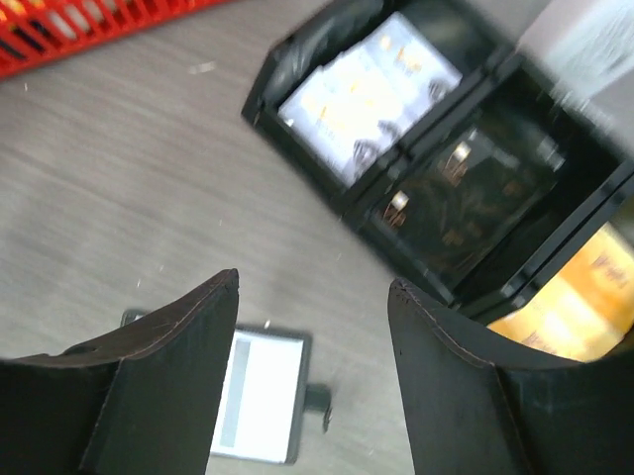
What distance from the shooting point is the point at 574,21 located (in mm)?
258

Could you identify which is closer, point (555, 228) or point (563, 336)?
point (555, 228)

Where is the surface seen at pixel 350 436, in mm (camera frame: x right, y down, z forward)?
(26, 162, 313)

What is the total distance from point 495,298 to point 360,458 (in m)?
0.17

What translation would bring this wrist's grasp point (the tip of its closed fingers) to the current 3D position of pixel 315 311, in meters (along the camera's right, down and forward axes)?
(0.000, 0.044, 0.177)

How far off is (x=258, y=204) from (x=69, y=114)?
18.8 centimetres

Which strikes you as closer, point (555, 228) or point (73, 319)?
point (555, 228)

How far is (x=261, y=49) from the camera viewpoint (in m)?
0.36

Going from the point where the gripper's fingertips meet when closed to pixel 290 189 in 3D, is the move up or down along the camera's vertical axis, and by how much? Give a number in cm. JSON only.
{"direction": "up", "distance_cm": 6.0}

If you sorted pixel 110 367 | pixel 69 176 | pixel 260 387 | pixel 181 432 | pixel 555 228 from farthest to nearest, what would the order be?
pixel 69 176 → pixel 260 387 → pixel 555 228 → pixel 181 432 → pixel 110 367

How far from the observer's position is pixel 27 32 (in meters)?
0.30

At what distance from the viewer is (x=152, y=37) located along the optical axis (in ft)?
1.17

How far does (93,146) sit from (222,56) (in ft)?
0.46

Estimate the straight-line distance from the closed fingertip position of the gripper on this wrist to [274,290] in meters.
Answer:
0.18

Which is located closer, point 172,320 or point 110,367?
point 110,367

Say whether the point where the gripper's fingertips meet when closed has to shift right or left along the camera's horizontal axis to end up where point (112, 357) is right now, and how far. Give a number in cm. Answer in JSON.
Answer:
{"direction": "left", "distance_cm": 3.4}

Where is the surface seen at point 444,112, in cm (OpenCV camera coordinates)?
(8.9, -8.9, 27.4)

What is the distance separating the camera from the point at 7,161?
335 millimetres

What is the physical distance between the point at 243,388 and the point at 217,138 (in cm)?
21.5

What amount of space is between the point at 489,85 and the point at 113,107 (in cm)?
31.5

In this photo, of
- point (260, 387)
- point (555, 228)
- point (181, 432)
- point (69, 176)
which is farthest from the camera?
point (69, 176)

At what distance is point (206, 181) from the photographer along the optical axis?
0.34m

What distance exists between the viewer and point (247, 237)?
1.094ft

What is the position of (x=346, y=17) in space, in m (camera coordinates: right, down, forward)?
(0.021, -0.168, 0.295)

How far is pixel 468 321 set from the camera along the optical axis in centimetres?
9.8

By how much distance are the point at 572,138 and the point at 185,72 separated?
0.33 metres

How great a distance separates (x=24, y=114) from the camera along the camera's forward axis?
0.34 meters
